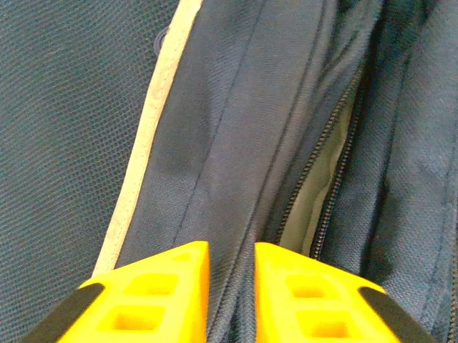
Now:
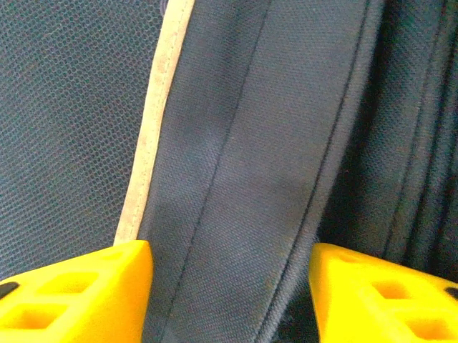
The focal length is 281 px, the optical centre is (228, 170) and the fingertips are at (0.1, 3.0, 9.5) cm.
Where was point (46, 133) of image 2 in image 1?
[42, 143]
